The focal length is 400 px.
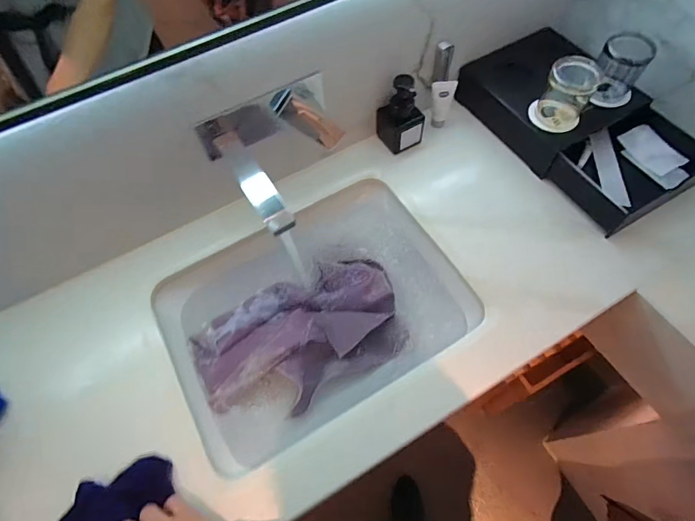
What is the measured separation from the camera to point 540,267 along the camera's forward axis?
69.1 centimetres

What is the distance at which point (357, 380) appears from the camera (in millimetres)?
670

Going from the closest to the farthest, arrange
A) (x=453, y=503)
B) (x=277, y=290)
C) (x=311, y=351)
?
(x=311, y=351)
(x=277, y=290)
(x=453, y=503)

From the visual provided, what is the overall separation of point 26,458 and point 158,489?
0.491m

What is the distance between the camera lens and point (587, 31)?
827 mm

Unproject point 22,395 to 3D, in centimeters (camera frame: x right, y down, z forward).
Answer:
(-63.9, 26.5, 78.6)

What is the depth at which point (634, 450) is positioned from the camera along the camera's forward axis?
0.858 metres

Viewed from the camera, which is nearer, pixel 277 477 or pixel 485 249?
pixel 277 477

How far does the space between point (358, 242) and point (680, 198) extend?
0.579m

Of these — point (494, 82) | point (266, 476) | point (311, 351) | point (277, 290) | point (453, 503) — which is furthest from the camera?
point (453, 503)

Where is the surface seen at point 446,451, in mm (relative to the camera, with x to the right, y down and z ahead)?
(307, 593, 1243)

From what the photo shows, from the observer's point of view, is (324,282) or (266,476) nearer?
(266,476)

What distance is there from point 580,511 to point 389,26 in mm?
1338

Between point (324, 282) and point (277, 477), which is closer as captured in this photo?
point (277, 477)

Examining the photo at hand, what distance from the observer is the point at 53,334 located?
0.806 m

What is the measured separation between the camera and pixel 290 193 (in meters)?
0.750

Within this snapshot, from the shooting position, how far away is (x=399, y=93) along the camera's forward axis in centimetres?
71.5

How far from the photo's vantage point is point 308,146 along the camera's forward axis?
73.5 centimetres

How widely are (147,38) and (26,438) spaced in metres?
0.992

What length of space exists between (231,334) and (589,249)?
24.55 inches

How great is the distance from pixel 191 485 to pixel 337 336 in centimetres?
29.5

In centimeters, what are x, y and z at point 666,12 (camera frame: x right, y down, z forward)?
(55.9, -43.5, 70.1)

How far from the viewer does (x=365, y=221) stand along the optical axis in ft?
2.502
